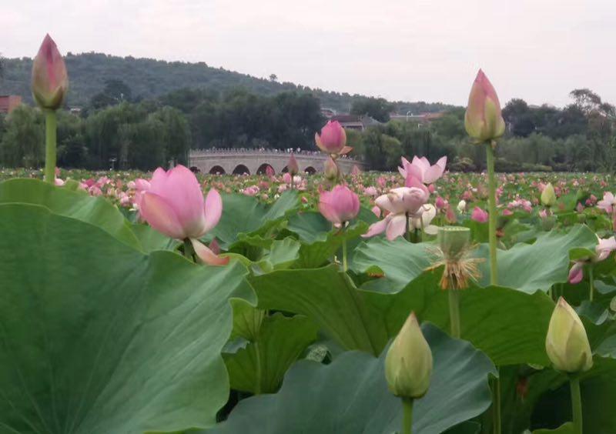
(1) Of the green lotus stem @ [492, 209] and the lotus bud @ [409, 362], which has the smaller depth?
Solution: lotus bud
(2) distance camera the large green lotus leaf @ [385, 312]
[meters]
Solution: 1.7
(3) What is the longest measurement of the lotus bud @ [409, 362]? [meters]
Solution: 0.1
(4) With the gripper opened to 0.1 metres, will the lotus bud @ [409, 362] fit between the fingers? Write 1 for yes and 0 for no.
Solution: 1
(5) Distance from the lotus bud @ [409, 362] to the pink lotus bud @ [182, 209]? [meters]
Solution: 0.5
